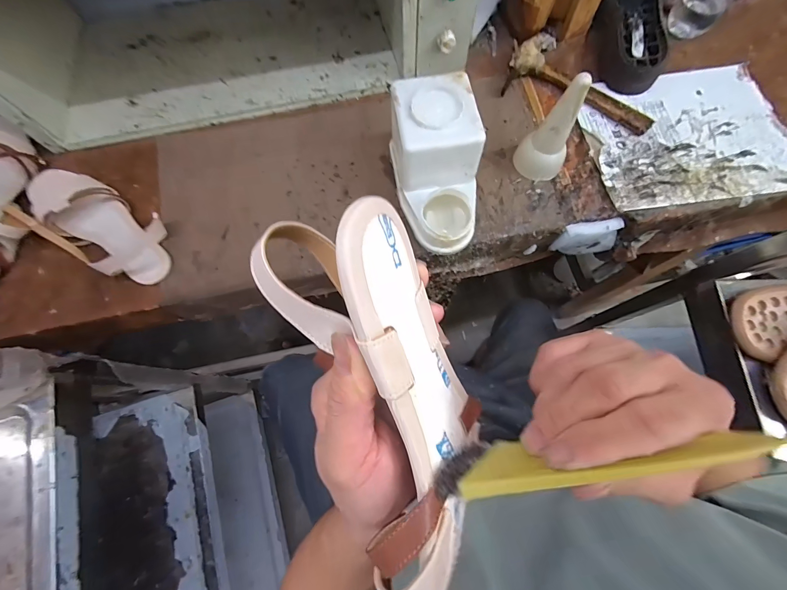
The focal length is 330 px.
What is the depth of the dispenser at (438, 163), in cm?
44.2
